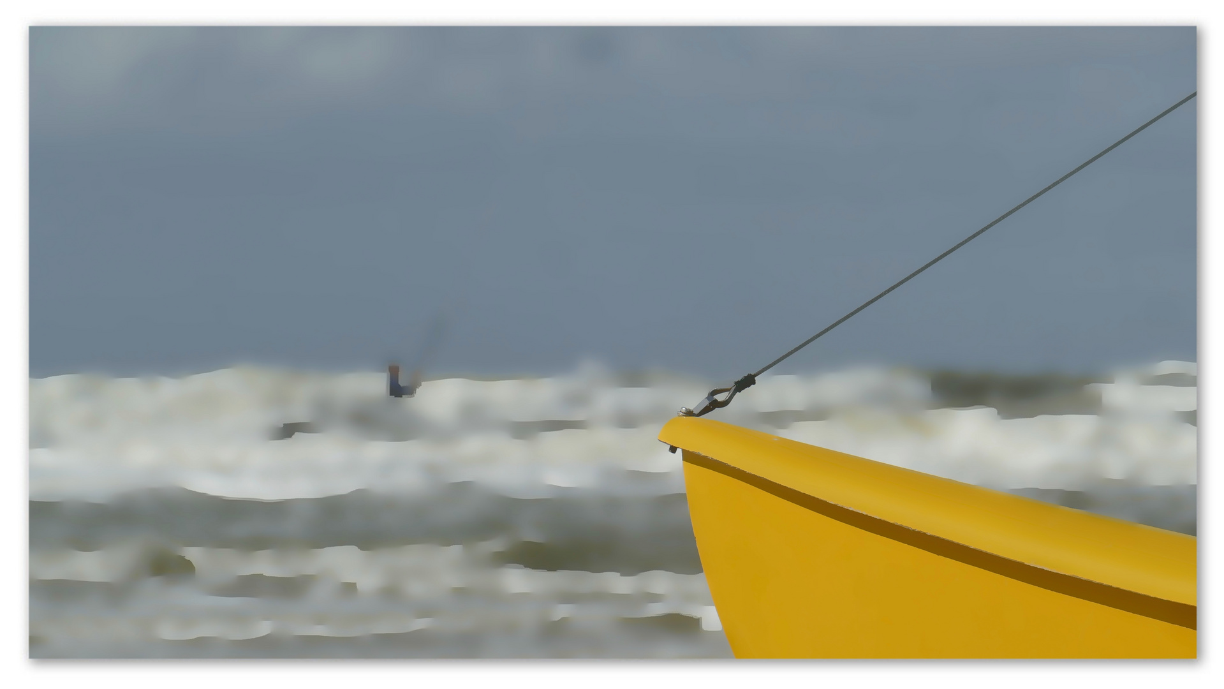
the metal bow fitting near (724, 402) range from camera = 38 inches
the metal bow fitting near (724, 402) long side = 3 inches
the rigging wire near (751, 377) z distance from camera = 38 inches
